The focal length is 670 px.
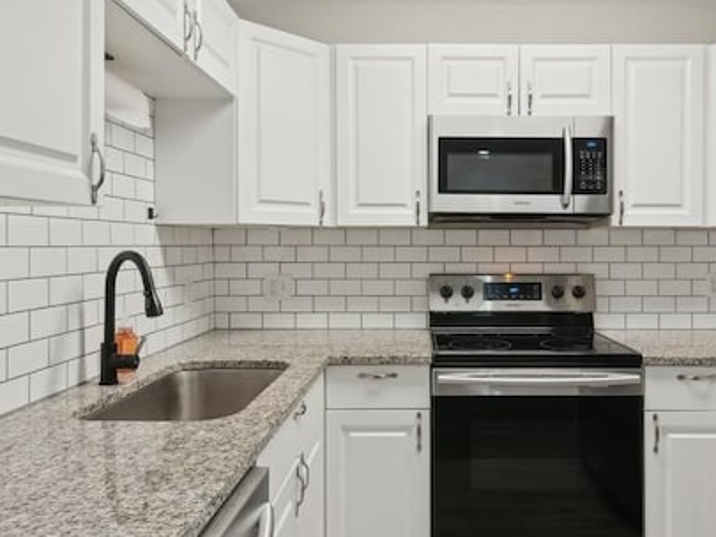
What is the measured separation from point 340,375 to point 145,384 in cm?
69

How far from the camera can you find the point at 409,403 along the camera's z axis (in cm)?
232

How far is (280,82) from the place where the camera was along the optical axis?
2540 mm

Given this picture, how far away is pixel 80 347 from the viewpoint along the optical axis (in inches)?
74.1

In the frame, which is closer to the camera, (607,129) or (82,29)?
(82,29)

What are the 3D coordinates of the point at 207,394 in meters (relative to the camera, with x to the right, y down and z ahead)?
(-0.47, 0.40, 2.19)

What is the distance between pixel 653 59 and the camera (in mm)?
2499

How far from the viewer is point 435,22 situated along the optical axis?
288cm

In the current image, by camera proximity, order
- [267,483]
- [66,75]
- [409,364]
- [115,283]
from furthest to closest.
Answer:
1. [409,364]
2. [115,283]
3. [267,483]
4. [66,75]

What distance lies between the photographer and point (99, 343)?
6.54 feet

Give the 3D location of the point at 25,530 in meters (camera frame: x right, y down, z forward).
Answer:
(-0.42, 0.34, 0.91)

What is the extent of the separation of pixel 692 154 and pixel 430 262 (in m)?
1.16

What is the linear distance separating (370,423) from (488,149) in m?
1.10

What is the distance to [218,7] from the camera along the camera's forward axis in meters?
2.19

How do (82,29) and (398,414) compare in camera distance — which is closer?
(82,29)

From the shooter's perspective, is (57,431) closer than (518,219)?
Yes

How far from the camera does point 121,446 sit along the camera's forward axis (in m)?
1.29

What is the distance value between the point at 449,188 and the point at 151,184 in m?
1.08

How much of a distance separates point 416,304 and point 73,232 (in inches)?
59.3

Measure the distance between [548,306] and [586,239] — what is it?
0.34 meters

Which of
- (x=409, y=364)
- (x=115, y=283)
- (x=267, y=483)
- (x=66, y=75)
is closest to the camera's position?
(x=66, y=75)

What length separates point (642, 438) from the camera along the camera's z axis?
2221 mm

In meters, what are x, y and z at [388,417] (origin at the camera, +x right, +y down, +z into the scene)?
(0.11, 0.52, 2.33)
